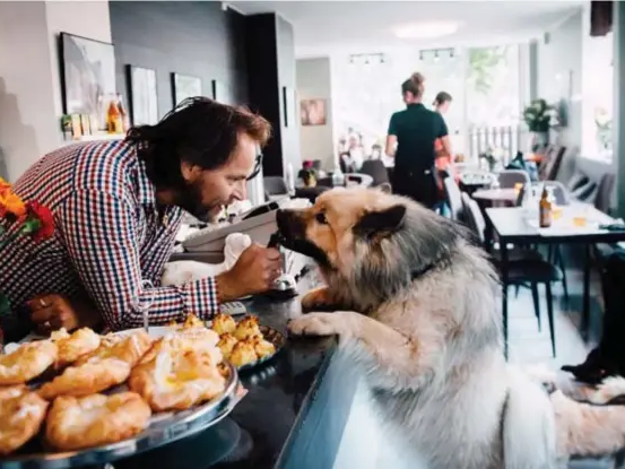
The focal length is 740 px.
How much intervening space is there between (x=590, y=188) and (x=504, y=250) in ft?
13.8

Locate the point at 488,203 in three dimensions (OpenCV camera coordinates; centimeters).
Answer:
(177, -31, 752)

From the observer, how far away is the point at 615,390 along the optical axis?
2.00 m

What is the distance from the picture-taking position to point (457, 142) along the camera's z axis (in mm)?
16177

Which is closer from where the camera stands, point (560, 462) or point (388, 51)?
point (560, 462)

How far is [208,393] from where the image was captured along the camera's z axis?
36.6 inches

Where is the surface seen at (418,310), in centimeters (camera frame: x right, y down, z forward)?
(23, 16, 160)

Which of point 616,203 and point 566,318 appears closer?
point 566,318

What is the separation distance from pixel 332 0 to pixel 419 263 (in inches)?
300

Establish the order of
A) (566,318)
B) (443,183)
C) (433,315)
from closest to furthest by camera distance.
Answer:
(433,315) → (566,318) → (443,183)

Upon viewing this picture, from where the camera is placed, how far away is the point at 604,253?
17.0 ft

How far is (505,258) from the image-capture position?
468 cm

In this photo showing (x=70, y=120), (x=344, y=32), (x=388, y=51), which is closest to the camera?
(x=70, y=120)

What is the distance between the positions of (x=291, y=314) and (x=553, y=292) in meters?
4.72

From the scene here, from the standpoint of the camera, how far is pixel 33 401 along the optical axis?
829 millimetres

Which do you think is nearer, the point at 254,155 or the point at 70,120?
the point at 254,155

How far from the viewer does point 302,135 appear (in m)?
16.2

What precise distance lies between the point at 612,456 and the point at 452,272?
2.09 ft

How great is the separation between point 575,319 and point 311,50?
34.6 ft

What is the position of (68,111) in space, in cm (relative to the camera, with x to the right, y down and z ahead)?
(-139, -70, 421)

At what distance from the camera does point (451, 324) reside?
1.60m

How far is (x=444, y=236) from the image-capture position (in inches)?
66.9

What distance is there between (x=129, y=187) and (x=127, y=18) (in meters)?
4.56
